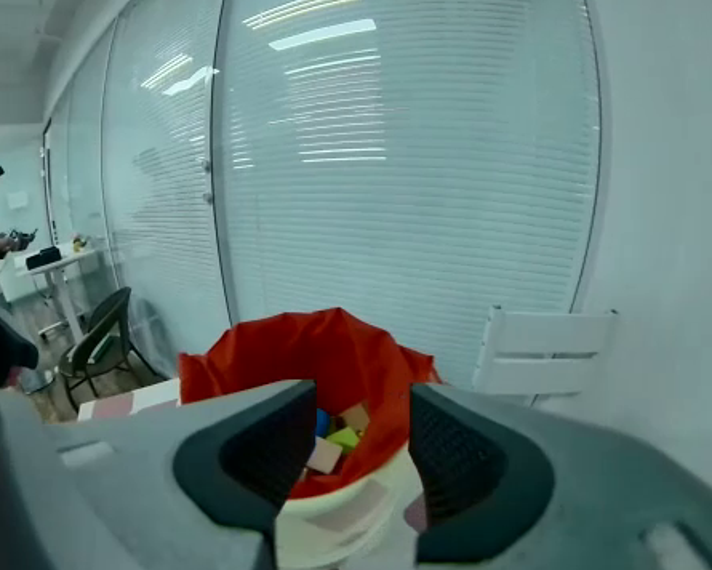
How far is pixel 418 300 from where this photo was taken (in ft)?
2.030

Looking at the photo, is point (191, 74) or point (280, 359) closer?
point (280, 359)

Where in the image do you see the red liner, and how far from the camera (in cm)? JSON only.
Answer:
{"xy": [312, 349], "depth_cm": 24.9}

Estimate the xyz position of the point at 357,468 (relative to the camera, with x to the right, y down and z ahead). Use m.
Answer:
(0.000, 0.103, 0.119)

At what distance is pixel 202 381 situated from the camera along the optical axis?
169 mm

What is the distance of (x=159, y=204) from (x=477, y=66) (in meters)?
1.209

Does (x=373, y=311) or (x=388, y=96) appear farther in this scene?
(x=373, y=311)

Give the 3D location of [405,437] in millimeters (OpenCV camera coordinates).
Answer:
(28, 90, 129)

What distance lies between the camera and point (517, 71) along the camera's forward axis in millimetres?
346

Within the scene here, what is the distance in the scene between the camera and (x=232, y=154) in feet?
2.150

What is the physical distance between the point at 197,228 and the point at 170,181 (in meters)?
0.246

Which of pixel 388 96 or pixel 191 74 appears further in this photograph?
pixel 191 74

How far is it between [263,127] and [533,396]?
1118mm

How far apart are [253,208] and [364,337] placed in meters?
0.639

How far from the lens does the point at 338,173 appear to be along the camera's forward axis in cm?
57.6

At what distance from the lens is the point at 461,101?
16.49 inches

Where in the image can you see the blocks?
(333, 439)

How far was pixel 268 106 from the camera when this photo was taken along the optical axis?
0.568 meters

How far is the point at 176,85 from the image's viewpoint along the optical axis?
0.624 meters
